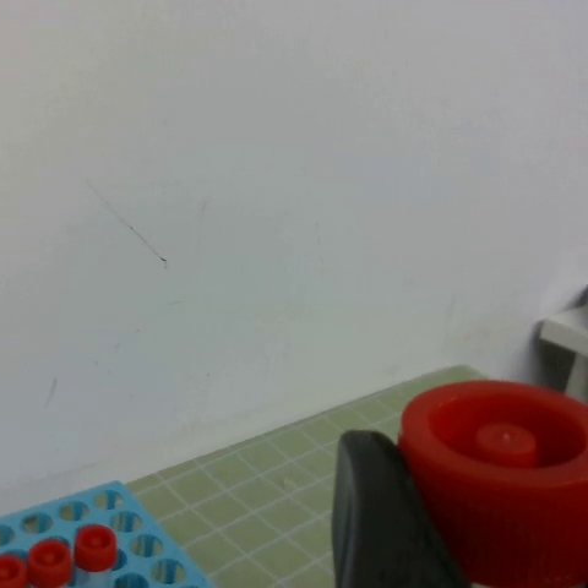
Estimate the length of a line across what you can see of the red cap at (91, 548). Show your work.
Real size: about 2.9 cm
Edges: (75, 548), (116, 548)
Apparent size = 116 - 75 = 41 px
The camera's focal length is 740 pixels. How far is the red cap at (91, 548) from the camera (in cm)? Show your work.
Depth = focal length * real size / apparent size = 740 * 2.9 / 41 = 52.3 cm
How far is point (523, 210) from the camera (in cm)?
95.4
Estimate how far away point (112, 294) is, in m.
0.634
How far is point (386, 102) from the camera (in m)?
0.734
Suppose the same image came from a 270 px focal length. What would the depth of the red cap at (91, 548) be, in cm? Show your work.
Depth = focal length * real size / apparent size = 270 * 2.9 / 41 = 19.1 cm
